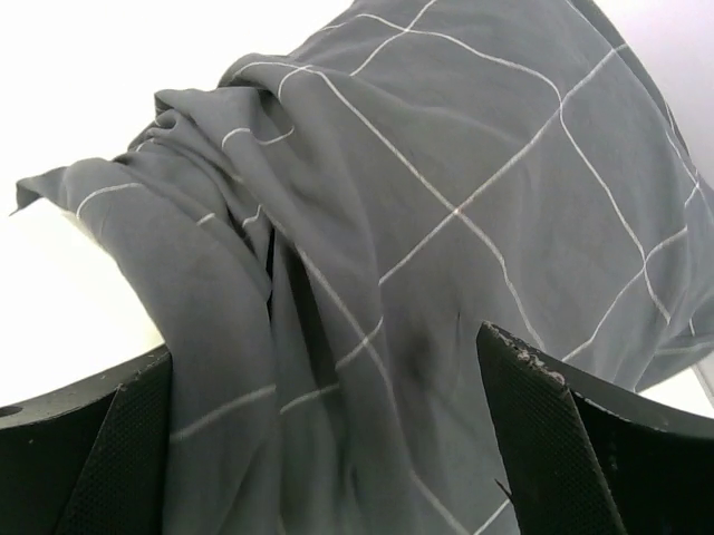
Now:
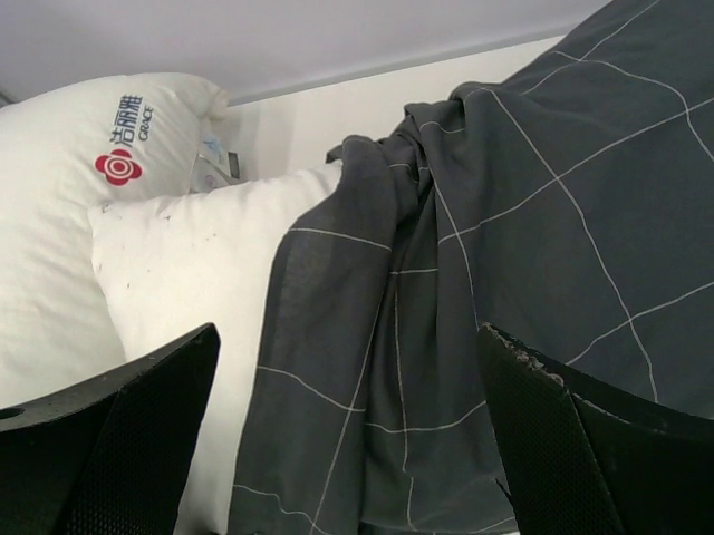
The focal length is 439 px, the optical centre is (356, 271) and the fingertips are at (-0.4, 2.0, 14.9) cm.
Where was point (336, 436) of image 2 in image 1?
out of view
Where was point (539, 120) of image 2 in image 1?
[407, 124]
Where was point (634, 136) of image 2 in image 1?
[533, 144]
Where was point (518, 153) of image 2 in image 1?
[388, 176]
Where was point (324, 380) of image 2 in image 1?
out of view
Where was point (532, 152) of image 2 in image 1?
[410, 173]
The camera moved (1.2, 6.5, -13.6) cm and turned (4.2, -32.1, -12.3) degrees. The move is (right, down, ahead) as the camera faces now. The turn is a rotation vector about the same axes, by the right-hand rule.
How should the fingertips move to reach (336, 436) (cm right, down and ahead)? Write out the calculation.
Same point in image 1: out of view, so can't triangulate
Depth by eye ≈ 26.1 cm
Right of the camera = (x − centre x) × depth ÷ focal length = (336 − 356) × 26.1 ÷ 439 = -1.2 cm
Down from the camera = (y − centre y) × depth ÷ focal length = (436 − 271) × 26.1 ÷ 439 = 9.8 cm
Offset = (right, down, depth) − fingertips = (-1.2, 9.8, 26.1) − (-0.4, 2.0, 14.9) = (-0.8, 7.8, 11.2) cm
Between the fingers? no
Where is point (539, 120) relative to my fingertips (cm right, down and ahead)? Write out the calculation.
Same point in image 1: (407, 124)
Lens distortion: small
Without the rotation = (407, 124) rotated by (-4.2, 32.1, 12.3) degrees = (741, 172)
Disparity in x = 741 − 539 = 202 px
Pixels from centre = 741 − 356 = 385 px
Depth = (focal length × move right − pixels from centre × move ahead) ÷ disparity = (439 × 1.2 − 385 × (-13.6)) ÷ 202 = (526.8 − (-5236)) ÷ 202 = 5762.8 ÷ 202 = 28.5 cm
Right of the camera = (x − centre x) × depth ÷ focal length = (539 − 356) × 28.5 ÷ 439 = 11.9 cm
Down from the camera = (y − centre y) × depth ÷ focal length = (120 − 271) × 28.5 ÷ 439 = -9.8 cm
Offset = (right, down, depth) − fingertips = (11.9, -9.8, 28.5) − (-0.4, 2.0, 14.9) = (12.3, -11.8, 13.6) cm
Between the fingers? no
